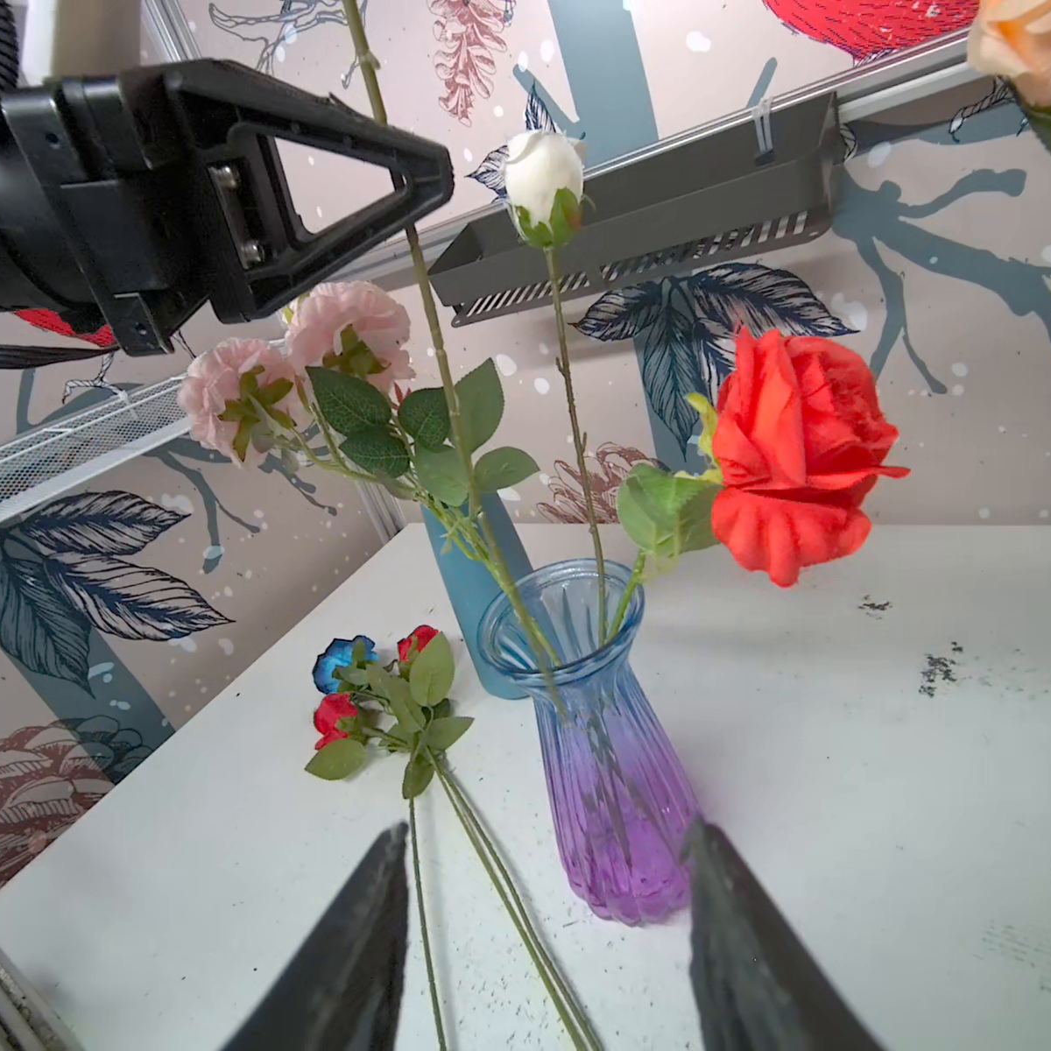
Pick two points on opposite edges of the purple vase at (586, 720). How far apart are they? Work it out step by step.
Actual span: about 22.8 cm
Edges: (548, 566), (638, 923)
Span in pixels = sqrt((638 - 548)^2 + (923 - 566)^2) = 368 px
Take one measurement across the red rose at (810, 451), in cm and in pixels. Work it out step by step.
Actual span: about 8.6 cm
Edges: (794, 582), (825, 339)
Span in pixels = sqrt((825 - 794)^2 + (582 - 339)^2) = 245 px
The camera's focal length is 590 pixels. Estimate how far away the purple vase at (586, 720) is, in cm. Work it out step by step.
Depth = focal length * actual span / span in pixels = 590 * 22.8 / 368 = 36.6 cm
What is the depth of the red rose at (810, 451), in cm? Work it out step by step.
Depth = focal length * actual span / span in pixels = 590 * 8.6 / 245 = 20.7 cm
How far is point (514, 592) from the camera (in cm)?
36.4
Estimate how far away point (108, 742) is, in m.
0.761
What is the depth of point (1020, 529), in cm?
60.7
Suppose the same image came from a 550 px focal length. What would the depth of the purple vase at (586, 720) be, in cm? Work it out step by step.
Depth = focal length * actual span / span in pixels = 550 * 22.8 / 368 = 34.1 cm
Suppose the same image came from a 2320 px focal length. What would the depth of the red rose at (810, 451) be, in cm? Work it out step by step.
Depth = focal length * actual span / span in pixels = 2320 * 8.6 / 245 = 81.4 cm
